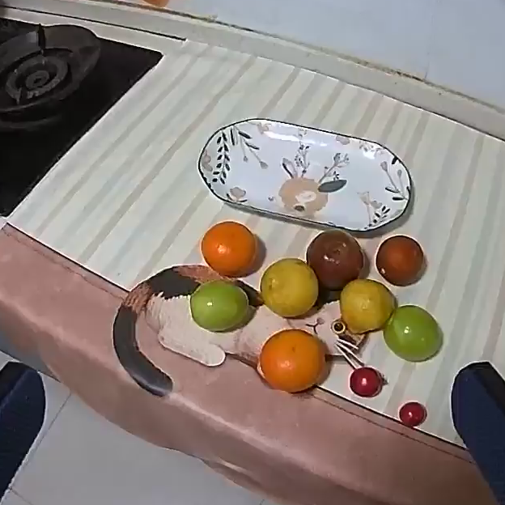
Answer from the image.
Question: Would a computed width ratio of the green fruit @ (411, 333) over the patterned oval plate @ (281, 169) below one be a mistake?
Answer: no

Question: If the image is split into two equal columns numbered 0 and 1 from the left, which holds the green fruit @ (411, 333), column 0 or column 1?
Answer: column 1

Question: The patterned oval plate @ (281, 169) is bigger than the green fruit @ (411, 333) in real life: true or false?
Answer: true

